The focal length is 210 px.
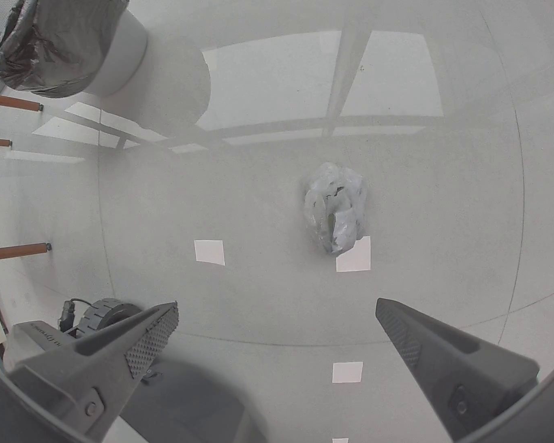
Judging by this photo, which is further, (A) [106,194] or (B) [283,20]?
(A) [106,194]

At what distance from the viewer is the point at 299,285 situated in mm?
304

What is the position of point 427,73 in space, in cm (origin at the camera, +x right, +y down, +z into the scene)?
(22.5, -21.4, 22.3)

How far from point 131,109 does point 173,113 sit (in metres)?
0.104

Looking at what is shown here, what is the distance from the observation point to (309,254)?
0.968 feet

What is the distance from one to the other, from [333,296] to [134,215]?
362mm

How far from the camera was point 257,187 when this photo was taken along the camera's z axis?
0.293m

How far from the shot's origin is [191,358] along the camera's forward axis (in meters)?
0.364

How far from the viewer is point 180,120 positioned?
11.69 inches

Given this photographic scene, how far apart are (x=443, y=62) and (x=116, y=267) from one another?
27.16 inches

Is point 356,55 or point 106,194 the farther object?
point 106,194

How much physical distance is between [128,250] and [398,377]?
0.546m

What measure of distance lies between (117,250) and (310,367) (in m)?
0.419

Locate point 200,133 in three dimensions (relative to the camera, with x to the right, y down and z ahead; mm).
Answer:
(-119, -133, 295)

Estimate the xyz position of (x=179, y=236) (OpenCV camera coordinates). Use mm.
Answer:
(-159, 26, 326)

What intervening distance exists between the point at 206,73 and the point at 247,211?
0.233 meters

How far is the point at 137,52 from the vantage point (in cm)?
27.5

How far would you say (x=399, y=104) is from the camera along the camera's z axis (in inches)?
9.49

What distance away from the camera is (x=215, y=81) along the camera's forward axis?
27.9 centimetres

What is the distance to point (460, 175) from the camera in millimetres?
238
